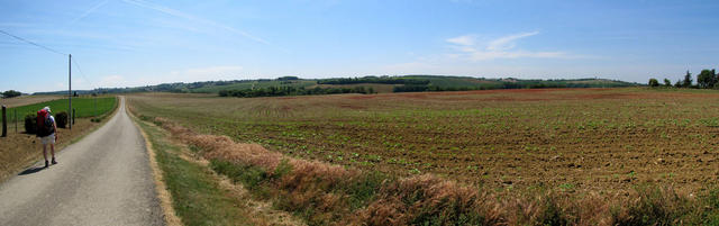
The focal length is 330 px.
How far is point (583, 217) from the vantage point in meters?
5.76

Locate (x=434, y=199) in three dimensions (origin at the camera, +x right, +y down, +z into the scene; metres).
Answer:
(1.46, 1.69, 6.37)

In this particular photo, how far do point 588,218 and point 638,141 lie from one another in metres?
13.1

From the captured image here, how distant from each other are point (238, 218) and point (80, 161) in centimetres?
792

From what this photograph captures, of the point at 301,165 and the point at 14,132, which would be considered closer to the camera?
the point at 301,165

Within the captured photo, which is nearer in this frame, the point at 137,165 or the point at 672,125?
the point at 137,165

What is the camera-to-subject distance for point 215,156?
1239cm

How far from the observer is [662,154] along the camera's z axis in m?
12.8

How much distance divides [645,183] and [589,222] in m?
5.86

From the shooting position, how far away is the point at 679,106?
97.0 feet

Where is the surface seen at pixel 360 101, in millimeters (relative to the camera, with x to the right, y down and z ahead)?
(97, -1937, 56094)

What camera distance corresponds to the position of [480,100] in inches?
1992

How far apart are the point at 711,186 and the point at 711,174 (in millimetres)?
1558

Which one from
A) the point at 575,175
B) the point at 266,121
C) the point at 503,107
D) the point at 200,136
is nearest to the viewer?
the point at 575,175

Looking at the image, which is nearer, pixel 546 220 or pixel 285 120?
pixel 546 220

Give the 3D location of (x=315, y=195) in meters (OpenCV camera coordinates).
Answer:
(-1.01, 1.86, 7.39)

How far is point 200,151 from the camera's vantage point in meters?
14.6

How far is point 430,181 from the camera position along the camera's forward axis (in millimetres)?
7047

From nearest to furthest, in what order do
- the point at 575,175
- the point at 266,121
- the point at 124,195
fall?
1. the point at 124,195
2. the point at 575,175
3. the point at 266,121

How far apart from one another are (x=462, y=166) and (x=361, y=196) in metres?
6.24

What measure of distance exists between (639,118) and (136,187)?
90.9ft

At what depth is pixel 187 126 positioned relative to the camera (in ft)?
89.6

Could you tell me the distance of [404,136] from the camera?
63.4ft
